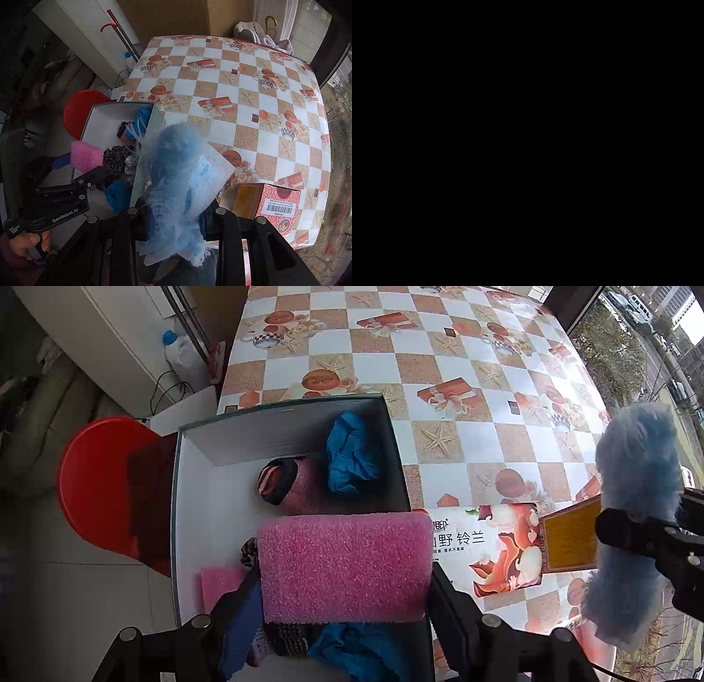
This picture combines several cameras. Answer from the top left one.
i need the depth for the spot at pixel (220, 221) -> 7.0 centimetres from the camera.
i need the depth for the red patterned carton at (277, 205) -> 14.1 centimetres from the camera.
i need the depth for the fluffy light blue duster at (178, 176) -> 8.0 centimetres from the camera.
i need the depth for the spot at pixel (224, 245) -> 4.8 centimetres from the camera.
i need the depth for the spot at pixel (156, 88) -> 40.6 centimetres from the camera.
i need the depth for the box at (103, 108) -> 33.4 centimetres from the camera.
